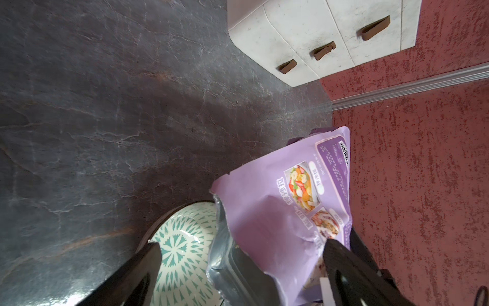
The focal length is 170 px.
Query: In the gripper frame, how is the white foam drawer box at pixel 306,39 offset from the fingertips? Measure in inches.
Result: 4.5 inches to the right, 4.6 inches up and 11.5 inches forward
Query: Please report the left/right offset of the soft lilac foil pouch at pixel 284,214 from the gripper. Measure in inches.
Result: 1.3 inches to the right
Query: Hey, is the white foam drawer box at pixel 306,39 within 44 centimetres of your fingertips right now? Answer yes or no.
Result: yes
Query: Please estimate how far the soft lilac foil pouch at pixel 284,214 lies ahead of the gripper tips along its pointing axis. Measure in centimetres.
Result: approx. 3.7 centimetres
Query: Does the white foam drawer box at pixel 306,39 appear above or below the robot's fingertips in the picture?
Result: above
